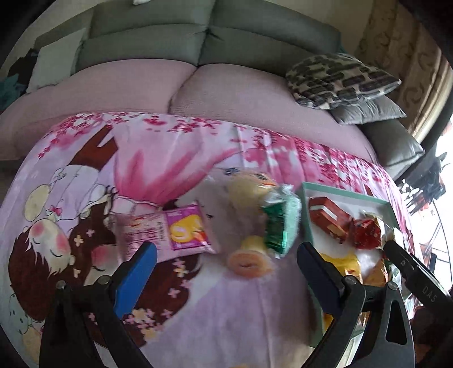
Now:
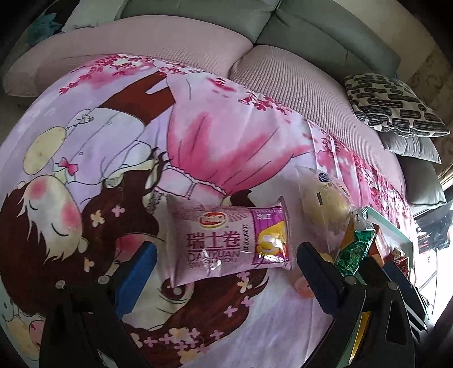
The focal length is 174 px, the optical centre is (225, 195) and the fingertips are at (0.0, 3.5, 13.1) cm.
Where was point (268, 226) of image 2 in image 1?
[178, 219]
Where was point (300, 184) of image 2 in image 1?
[221, 182]
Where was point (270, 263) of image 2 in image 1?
[190, 248]
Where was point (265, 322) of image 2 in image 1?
[209, 301]
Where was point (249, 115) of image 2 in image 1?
[176, 141]
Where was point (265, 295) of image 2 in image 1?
[201, 278]
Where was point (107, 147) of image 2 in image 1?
[77, 192]
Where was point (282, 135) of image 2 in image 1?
[205, 148]
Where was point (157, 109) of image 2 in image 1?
[106, 157]
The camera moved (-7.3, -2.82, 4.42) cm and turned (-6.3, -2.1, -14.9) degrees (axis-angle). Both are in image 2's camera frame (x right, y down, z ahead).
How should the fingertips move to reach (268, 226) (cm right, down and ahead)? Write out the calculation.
Same point in image 1: (178, 219)
Lens distortion: small
With the camera's turn undone = (178, 219) rotated by (6.3, 2.1, 14.9) degrees = (183, 188)
Shift in x = 183 - 268 = -85 px
Pixels from centre = 183 - 225 = -42 px
Depth = (focal length * move right - pixels from centre * move ahead) / shift = (174 * (-7.3) - (-42) * 4.42) / (-85) = (-1270.2 - (-185.64)) / (-85) = -1084.56 / (-85) = 12.8 cm
Right of the camera: about 3.3 cm
Down from the camera: about 2.4 cm
From the fingertips = (right, down, depth) - fingertips = (3.3, 2.4, 12.8) - (0.0, 3.5, 13.1) = (3.3, -1.1, -0.3) cm
Is that point where the fingertips would close? maybe
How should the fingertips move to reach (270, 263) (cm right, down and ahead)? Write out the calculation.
Same point in image 1: (190, 248)
Lens distortion: too large to triangulate
Depth by eye: about 12.0 cm
Right of the camera: about 3.3 cm
Down from the camera: about 5.1 cm
From the fingertips = (right, down, depth) - fingertips = (3.3, 5.1, 12.0) - (0.0, 3.5, 13.1) = (3.3, 1.6, -1.1) cm
Is that point where the fingertips would close? maybe
